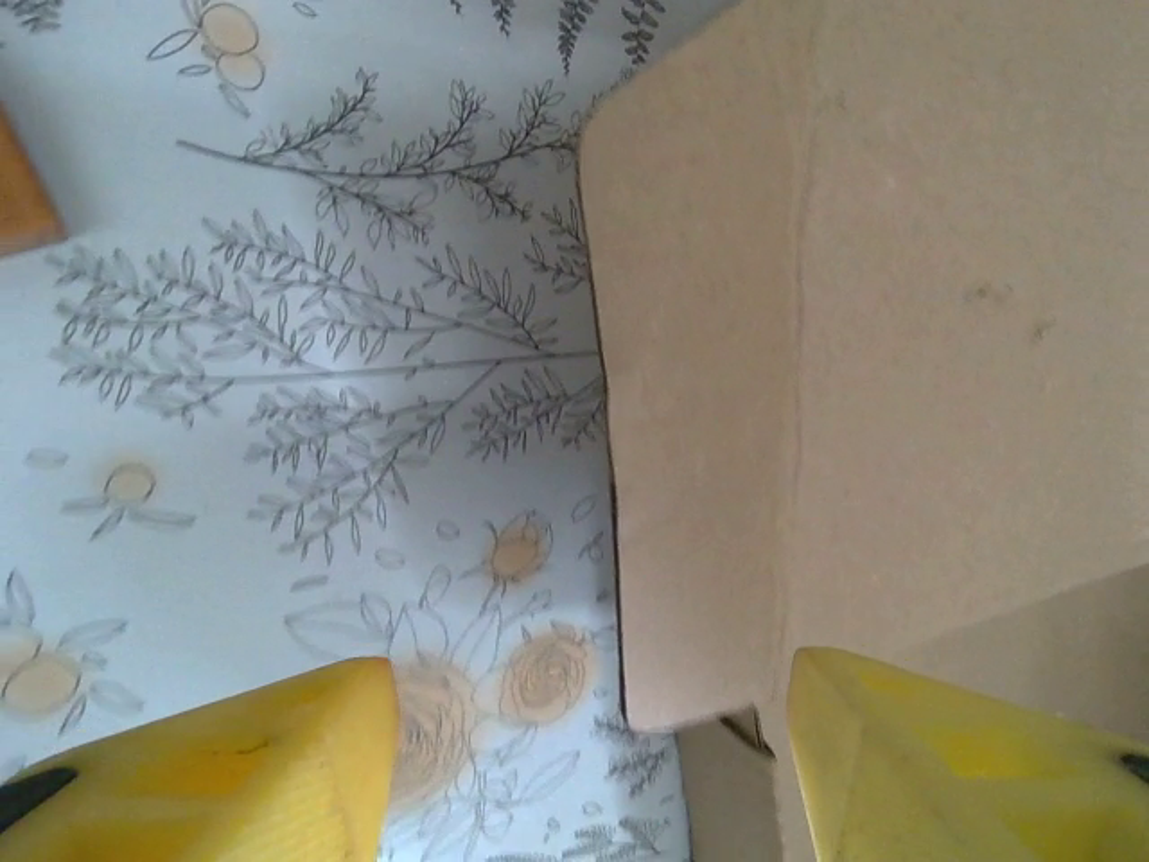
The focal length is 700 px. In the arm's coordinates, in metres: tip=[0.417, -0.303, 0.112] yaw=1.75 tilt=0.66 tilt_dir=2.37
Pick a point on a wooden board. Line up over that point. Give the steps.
Wooden board: pixel (29, 223)
Where the gripper would land: (392, 550)
Offset right in the image ~ -0.065 m
Offset up in the image ~ 0.069 m
Image right, in the arm's axes = (cos(yaw), sin(yaw)) = (cos(1.75), sin(1.75)) = (-0.178, 0.984)
Image up, in the arm's axes = (-sin(yaw), cos(yaw)) = (-0.984, -0.178)
Move = offset right * image right + offset up * image up = -0.065 * (-0.178, 0.984) + 0.069 * (-0.984, -0.178) = (-0.056, -0.076) m
Goal = tip + move = (0.417, -0.303) + (-0.056, -0.076) = (0.361, -0.379) m
Length of the move = sqrt((-0.056)**2 + (-0.076)**2) = 0.094 m
Lined up to begin with (within 0.02 m)? 0.094 >= 0.02, so no
